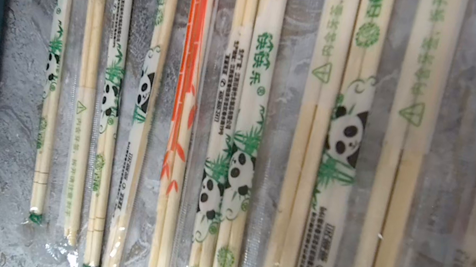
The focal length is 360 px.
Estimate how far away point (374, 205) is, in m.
0.12
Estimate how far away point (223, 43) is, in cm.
15.9
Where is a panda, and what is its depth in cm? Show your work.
Location: (240, 167)
Edges: (238, 193), (243, 152)
Apparent size = sqrt((243 - 238)^2 + (193 - 152)^2) = 41 px
Physical size: about 1.6 cm
Depth = focal length * physical size / apparent size = 360 * 1.6 / 41 = 14.0 cm
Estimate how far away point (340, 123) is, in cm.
12.5
